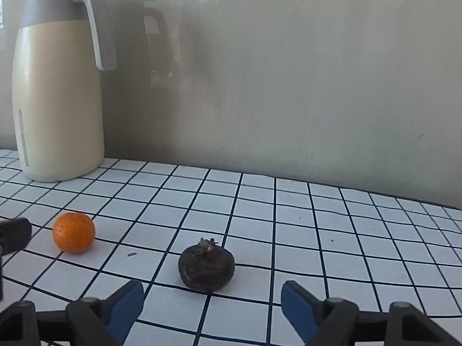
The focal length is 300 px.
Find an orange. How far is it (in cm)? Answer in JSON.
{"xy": [73, 232], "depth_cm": 24.3}
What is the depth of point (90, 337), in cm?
6.8
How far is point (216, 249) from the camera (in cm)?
23.2
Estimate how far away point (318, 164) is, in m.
0.439
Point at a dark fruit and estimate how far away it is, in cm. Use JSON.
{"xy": [207, 267], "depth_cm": 22.2}
